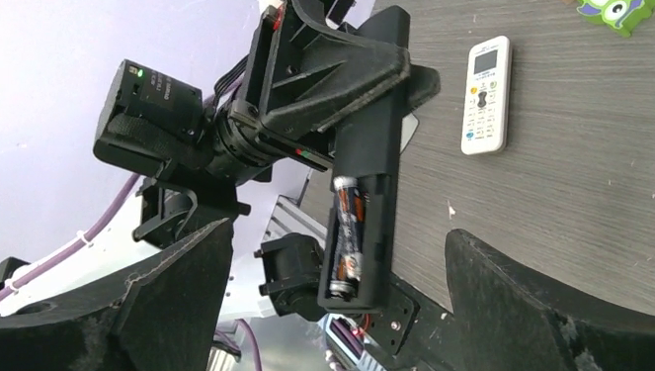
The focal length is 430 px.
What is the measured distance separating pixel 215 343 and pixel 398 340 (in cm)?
44.0

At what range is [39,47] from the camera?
0.582 m

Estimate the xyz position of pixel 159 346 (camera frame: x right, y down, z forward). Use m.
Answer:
(-0.036, 0.035, 0.094)

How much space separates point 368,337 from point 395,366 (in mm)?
59

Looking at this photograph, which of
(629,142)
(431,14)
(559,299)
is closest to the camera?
(559,299)

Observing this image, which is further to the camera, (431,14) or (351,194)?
(431,14)

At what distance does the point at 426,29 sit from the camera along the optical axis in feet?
1.962

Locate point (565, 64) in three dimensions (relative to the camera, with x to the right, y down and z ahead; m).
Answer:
(0.235, -0.119, 0.411)

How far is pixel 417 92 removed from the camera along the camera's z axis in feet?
0.641

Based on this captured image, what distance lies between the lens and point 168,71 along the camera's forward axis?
665mm

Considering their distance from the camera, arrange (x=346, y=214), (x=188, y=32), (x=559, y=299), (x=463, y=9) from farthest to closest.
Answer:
(x=188, y=32) > (x=463, y=9) > (x=346, y=214) > (x=559, y=299)

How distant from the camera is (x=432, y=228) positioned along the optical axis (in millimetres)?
499

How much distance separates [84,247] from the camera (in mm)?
376

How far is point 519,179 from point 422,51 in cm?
25.7

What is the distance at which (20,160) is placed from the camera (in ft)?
1.986

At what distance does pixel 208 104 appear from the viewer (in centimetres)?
31.2

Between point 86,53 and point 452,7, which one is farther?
point 86,53

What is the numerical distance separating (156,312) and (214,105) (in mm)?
238

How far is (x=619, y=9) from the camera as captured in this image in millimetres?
361

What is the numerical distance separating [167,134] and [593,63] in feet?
1.241

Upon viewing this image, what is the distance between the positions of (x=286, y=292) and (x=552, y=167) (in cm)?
29.6

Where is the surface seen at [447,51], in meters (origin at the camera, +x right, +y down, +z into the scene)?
(0.156, -0.174, 0.552)
